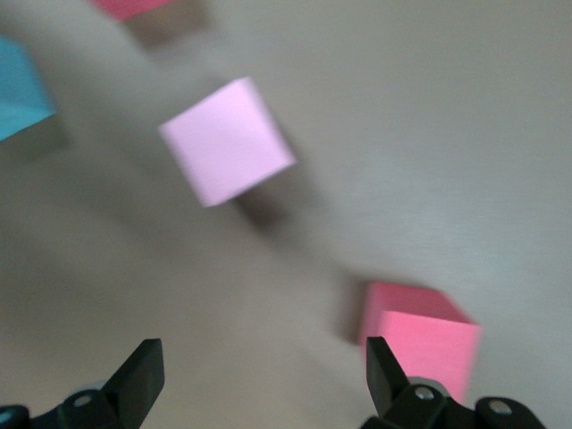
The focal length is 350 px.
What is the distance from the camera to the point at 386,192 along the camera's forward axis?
10.62 inches

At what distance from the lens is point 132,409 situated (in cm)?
11.9

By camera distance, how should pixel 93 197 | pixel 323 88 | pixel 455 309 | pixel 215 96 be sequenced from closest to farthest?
1. pixel 215 96
2. pixel 455 309
3. pixel 323 88
4. pixel 93 197

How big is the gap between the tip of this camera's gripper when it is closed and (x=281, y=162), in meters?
0.104

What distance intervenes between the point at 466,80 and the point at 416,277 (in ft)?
0.506

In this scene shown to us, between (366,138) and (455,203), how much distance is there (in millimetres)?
85

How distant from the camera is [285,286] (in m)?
0.285

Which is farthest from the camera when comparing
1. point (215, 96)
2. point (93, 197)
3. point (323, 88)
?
point (93, 197)

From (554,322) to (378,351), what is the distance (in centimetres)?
22.8

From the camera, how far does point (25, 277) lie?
30.1cm

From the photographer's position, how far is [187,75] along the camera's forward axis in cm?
27.0

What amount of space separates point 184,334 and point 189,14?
260 mm

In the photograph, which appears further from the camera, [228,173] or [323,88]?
[323,88]

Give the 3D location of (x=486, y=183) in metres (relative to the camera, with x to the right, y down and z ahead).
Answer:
(0.152, -0.025, 0.263)

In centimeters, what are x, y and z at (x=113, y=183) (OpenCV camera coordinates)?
(-14.5, -2.7, 28.5)

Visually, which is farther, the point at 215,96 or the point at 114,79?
the point at 114,79

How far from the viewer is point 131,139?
0.279m

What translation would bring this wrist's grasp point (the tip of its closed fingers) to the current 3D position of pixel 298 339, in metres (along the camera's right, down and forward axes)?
(0.020, 0.044, 0.126)

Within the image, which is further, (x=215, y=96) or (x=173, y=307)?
(x=173, y=307)

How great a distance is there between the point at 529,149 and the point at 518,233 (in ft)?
0.211

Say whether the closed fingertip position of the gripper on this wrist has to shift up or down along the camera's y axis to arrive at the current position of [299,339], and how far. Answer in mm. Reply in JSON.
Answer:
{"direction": "down", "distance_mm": 44}

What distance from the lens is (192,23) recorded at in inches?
10.42

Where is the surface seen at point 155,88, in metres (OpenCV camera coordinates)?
(-0.105, -0.101, 0.273)

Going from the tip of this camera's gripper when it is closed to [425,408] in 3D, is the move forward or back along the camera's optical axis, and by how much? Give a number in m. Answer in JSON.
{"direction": "back", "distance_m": 0.067}

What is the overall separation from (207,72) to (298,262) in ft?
0.544

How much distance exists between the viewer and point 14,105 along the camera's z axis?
0.246 m

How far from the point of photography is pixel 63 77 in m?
0.277
